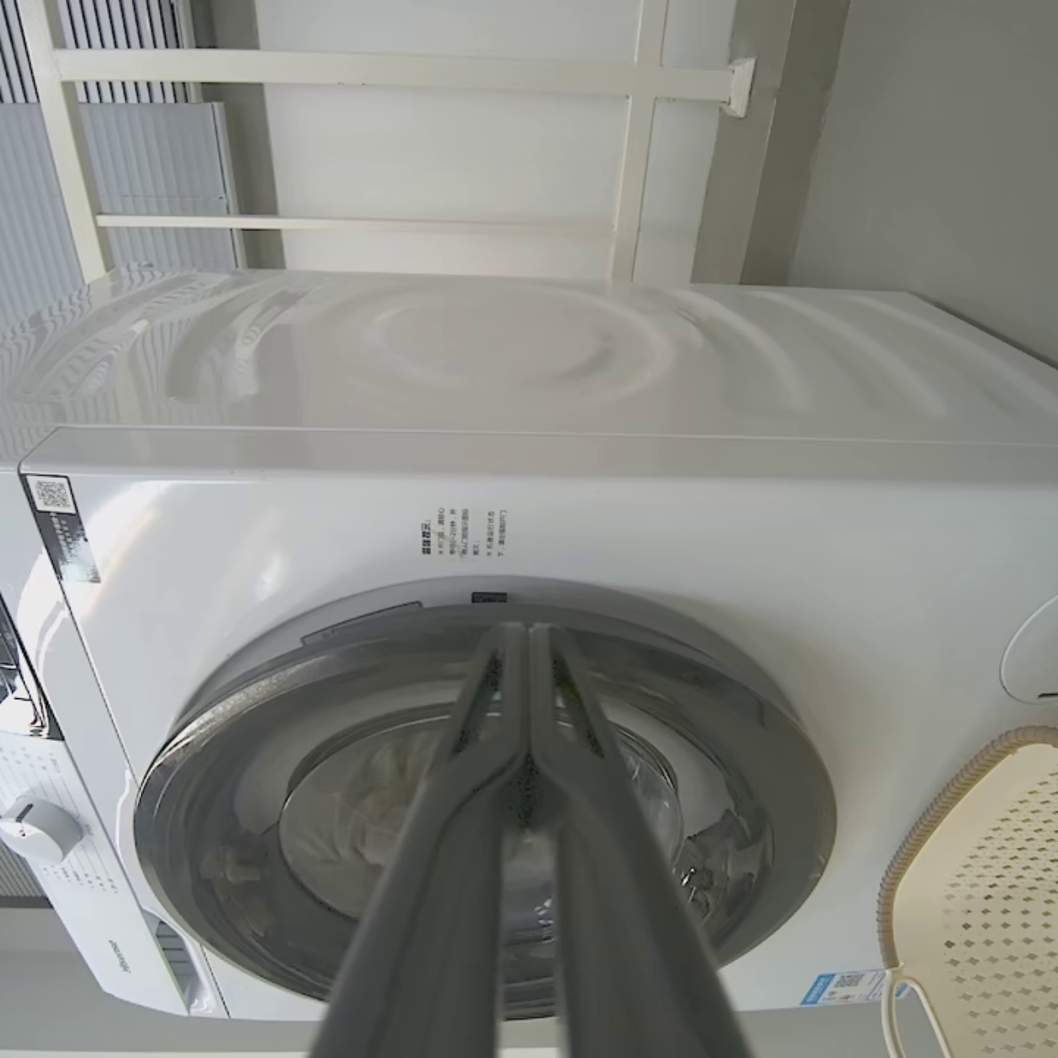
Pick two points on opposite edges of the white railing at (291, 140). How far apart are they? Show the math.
Real span ~ 75.6 cm
Opposite edges: (50, 140), (650, 140)
Span in pixels = 650 - 50 = 600 px
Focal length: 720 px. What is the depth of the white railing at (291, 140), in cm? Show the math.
Distance from the camera = focal length * real span / span in pixels = 720 * 75.6 / 600 = 90.7 cm
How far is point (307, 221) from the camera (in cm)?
102.4
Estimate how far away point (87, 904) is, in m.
0.497
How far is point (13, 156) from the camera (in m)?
0.907
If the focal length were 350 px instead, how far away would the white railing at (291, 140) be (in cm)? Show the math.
Distance from the camera = focal length * real span / span in pixels = 350 * 75.6 / 600 = 44.1 cm
